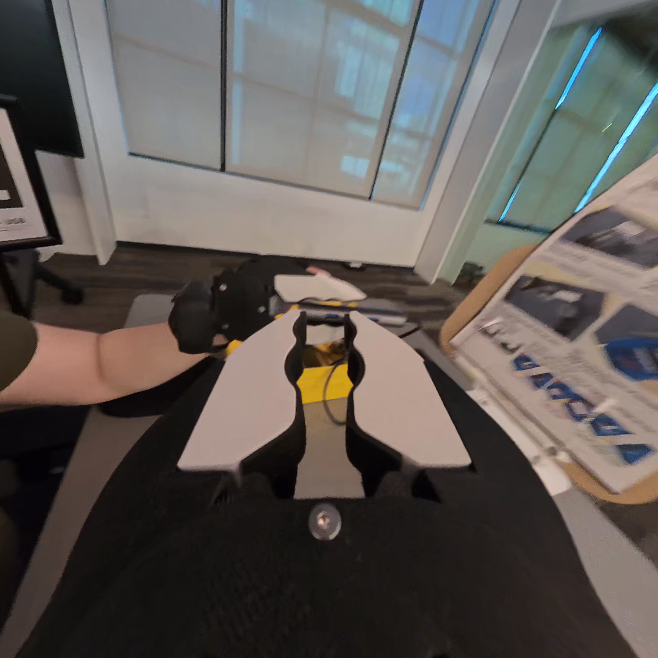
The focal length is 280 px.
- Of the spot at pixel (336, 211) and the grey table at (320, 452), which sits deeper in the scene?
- the spot at pixel (336, 211)
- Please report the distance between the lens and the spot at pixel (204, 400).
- about 8 centimetres
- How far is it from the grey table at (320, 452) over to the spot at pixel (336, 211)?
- about 294 centimetres
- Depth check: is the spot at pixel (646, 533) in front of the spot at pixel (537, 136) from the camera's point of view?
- yes
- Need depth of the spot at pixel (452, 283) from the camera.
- about 368 centimetres
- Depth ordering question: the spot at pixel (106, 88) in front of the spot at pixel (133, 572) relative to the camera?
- no
